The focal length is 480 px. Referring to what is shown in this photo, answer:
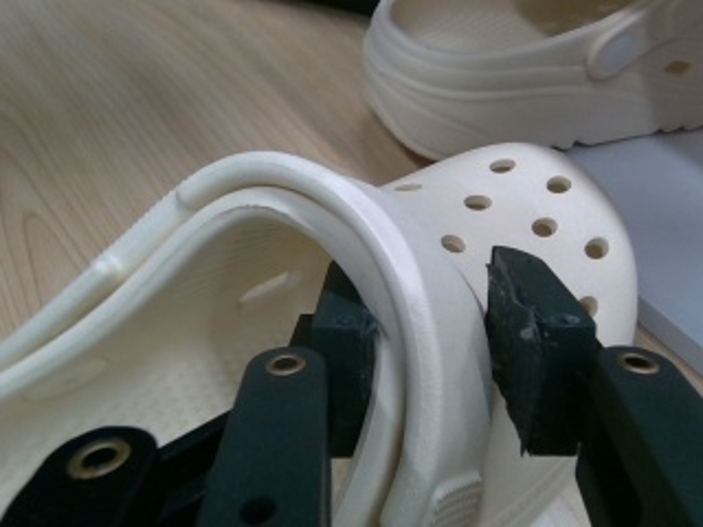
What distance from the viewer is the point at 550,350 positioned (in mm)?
71

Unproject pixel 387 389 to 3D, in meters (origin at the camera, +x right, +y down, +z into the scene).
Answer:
(0.006, 0.021, 0.079)

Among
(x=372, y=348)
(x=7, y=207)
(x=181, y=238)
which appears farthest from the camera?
(x=7, y=207)

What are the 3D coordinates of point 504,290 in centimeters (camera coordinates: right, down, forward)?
(2.9, 0.5, 8.7)

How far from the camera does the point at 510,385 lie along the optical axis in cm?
8.2

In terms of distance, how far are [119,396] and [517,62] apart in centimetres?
18.9

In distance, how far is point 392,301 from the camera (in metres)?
0.08

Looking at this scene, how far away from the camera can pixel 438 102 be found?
20.6 centimetres

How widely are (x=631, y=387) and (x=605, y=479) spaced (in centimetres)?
1.4

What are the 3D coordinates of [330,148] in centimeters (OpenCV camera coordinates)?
(-1.0, -5.9, 24.8)

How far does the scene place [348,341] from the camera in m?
0.08

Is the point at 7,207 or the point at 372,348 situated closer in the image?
the point at 372,348

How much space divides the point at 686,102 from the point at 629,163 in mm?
45

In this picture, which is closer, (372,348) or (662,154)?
(372,348)

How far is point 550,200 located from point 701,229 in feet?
0.33

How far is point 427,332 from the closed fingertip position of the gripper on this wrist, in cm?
3.4

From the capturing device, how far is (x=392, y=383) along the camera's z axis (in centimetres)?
7.9

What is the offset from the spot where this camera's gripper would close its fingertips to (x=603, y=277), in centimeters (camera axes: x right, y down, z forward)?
(6.3, -0.2, 3.8)

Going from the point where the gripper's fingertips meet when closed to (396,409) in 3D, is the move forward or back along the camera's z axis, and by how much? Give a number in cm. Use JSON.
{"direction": "back", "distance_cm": 3.3}

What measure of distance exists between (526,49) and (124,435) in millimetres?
192

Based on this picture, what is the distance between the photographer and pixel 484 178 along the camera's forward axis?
17.6 centimetres

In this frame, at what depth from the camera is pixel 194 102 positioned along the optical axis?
0.874 feet

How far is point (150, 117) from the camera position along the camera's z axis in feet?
0.85

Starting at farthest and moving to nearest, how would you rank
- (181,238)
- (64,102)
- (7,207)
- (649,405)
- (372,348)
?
(64,102), (7,207), (181,238), (372,348), (649,405)

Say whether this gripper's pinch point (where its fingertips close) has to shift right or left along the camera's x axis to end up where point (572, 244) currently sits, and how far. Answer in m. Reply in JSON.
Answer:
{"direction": "right", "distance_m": 0.057}

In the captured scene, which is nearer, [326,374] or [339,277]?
[326,374]

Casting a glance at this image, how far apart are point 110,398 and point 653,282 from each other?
209mm
